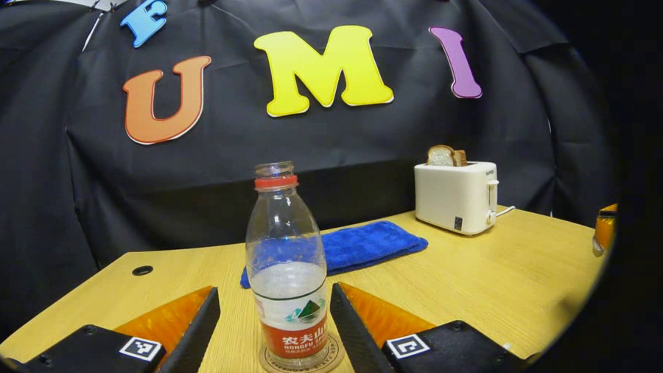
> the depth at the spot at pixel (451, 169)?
450 millimetres
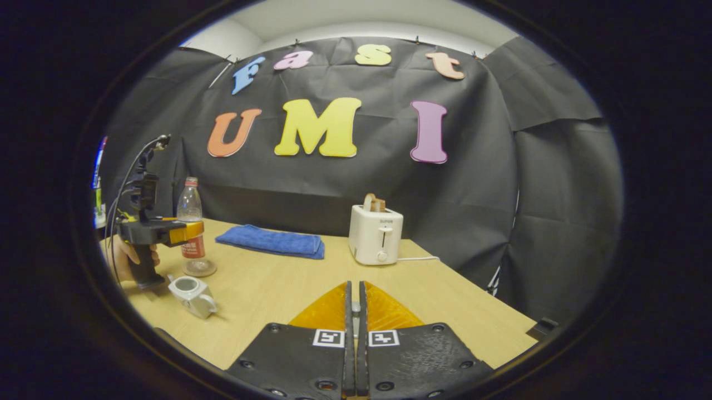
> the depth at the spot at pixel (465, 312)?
246 millimetres
